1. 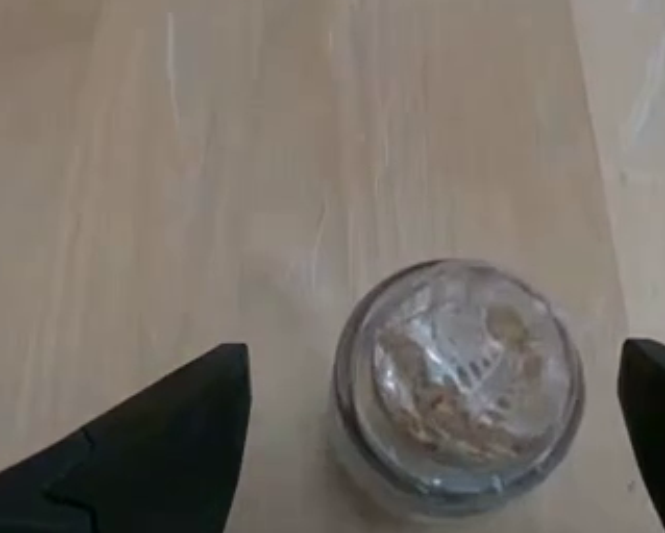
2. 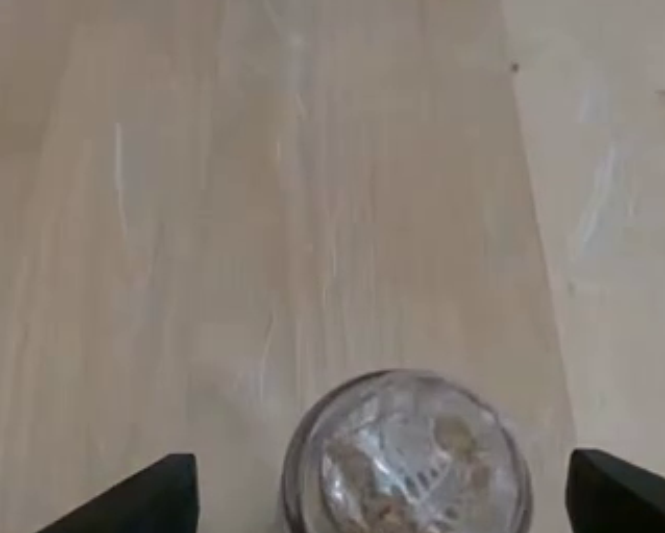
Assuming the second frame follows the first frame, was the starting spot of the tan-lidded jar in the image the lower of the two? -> no
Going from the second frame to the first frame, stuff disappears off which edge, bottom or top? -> top
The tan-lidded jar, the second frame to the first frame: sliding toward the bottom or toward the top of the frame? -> toward the top
